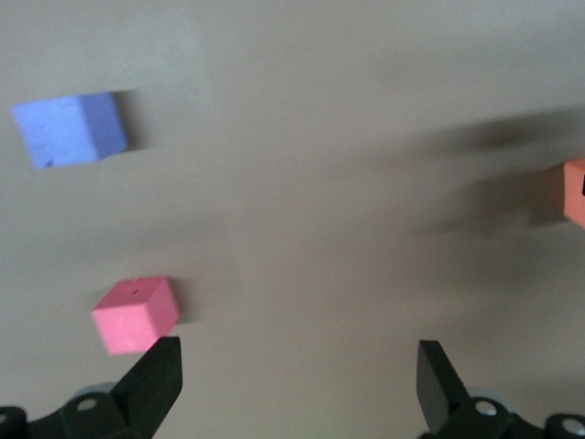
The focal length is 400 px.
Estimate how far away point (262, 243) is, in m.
0.46
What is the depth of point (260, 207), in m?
0.44
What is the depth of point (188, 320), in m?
0.49
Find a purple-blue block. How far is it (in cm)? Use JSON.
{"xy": [65, 130], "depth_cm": 35.6}
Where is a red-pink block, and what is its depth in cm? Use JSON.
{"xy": [137, 314], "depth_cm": 42.4}
